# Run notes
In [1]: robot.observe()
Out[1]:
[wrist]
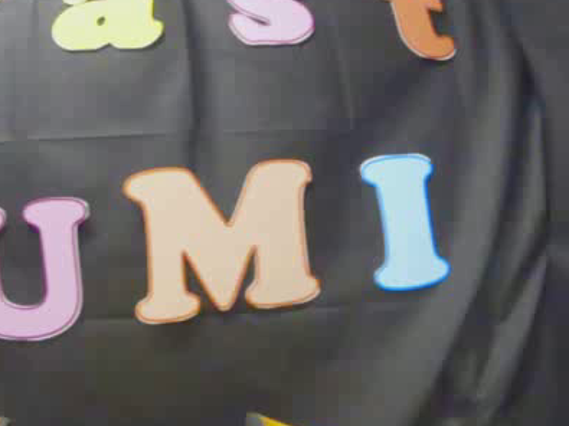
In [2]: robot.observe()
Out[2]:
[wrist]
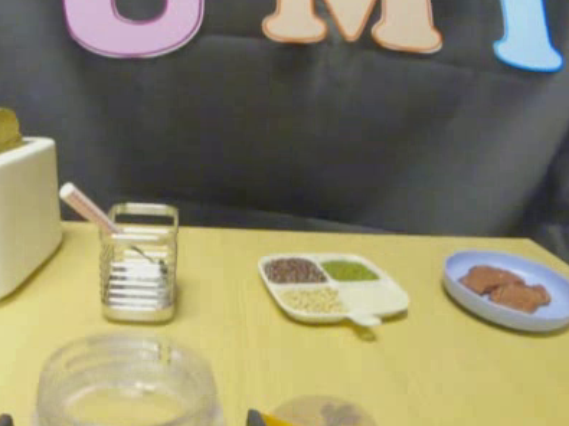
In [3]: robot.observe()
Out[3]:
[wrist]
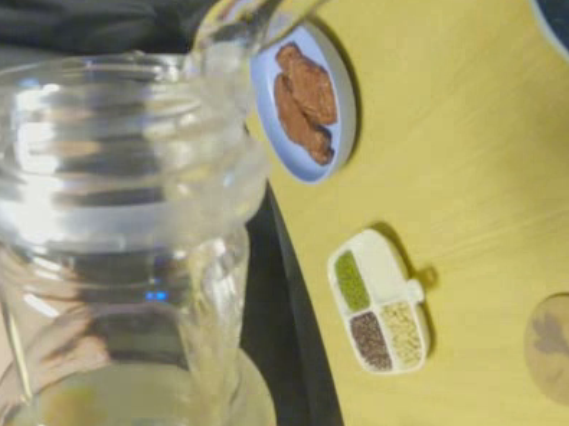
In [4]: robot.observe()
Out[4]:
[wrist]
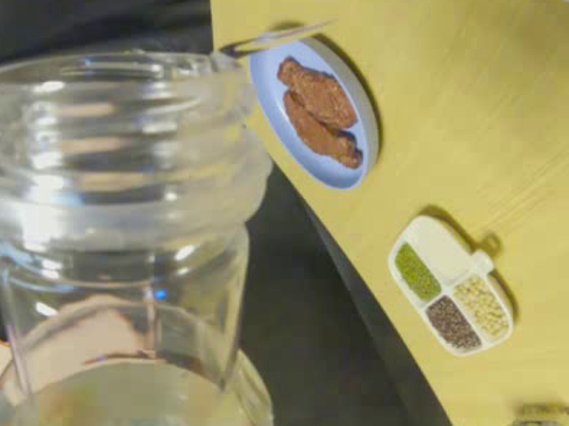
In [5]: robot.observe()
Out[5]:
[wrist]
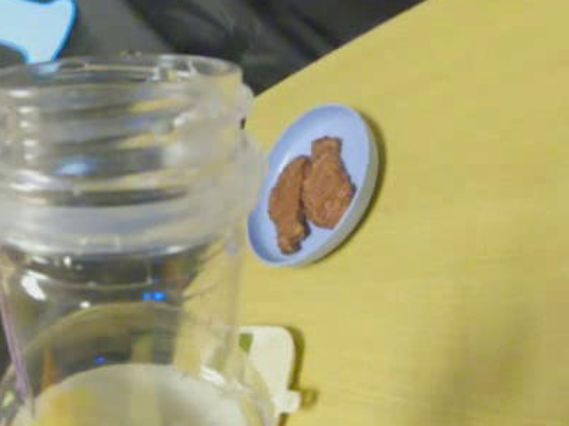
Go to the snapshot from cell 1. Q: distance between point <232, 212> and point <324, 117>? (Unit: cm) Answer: The vector from point <232, 212> to point <324, 117> has a length of 29.0 centimetres.
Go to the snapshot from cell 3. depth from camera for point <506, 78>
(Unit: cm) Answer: The camera sees point <506, 78> at a depth of 25.7 centimetres.
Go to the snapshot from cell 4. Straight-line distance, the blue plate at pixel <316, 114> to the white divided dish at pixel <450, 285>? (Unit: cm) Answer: Straight-line distance, the blue plate at pixel <316, 114> to the white divided dish at pixel <450, 285>: 23.7 centimetres.
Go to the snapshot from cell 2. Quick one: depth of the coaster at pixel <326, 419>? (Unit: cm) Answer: Relative to the camera, the coaster at pixel <326, 419> sits at a depth of 30.9 centimetres.
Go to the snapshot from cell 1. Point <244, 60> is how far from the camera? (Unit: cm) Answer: Along the camera's viewing axis, point <244, 60> is 88.5 centimetres out.
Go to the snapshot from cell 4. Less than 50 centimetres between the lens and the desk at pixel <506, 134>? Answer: Yes
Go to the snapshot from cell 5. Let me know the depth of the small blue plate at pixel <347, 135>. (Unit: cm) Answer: The small blue plate at pixel <347, 135> is at a depth of 49.8 centimetres.
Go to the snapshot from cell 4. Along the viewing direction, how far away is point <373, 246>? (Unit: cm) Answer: Point <373, 246> appears at a camera distance of 55.3 centimetres.
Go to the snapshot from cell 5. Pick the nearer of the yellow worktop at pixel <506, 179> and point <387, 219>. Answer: Comparing how far the yellow worktop at pixel <506, 179> and point <387, 219> are from the camera, the nearer is the yellow worktop at pixel <506, 179>.
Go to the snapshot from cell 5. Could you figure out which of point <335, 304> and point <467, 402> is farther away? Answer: Of point <335, 304> and point <467, 402>, the one with the larger depth is point <335, 304>.
